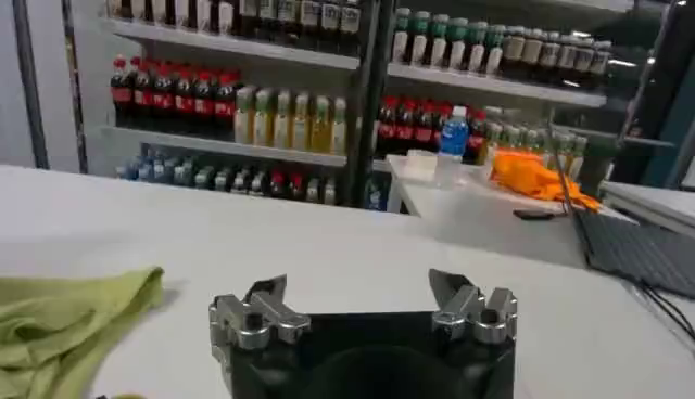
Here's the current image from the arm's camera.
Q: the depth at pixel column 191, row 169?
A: about 142.4 centimeters
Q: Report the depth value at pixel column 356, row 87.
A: about 129.1 centimeters
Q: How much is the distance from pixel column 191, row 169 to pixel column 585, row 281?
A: about 135.3 centimeters
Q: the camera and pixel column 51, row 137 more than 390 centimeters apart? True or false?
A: false
